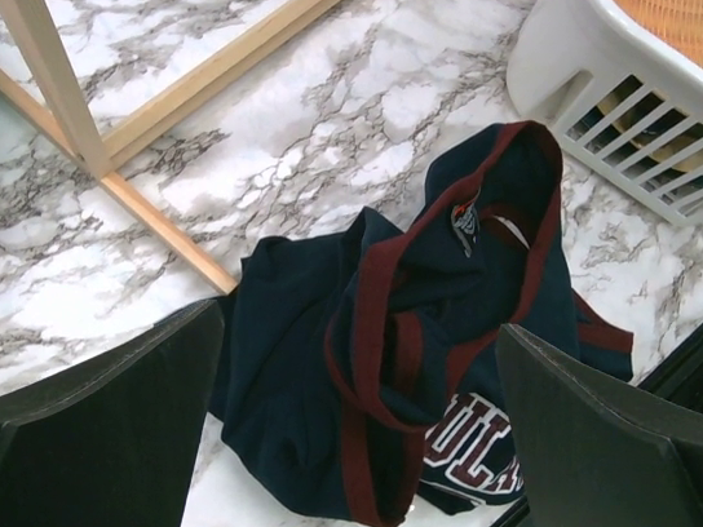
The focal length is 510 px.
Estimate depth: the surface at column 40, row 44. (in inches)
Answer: Around 9.7 in.
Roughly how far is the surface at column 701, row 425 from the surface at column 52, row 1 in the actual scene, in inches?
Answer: Around 20.9 in.
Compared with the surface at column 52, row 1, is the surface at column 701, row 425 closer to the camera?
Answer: Yes.
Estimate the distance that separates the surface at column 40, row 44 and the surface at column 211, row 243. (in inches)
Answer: Around 7.0 in.
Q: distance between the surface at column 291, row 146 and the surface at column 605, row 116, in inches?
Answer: Around 10.8 in.
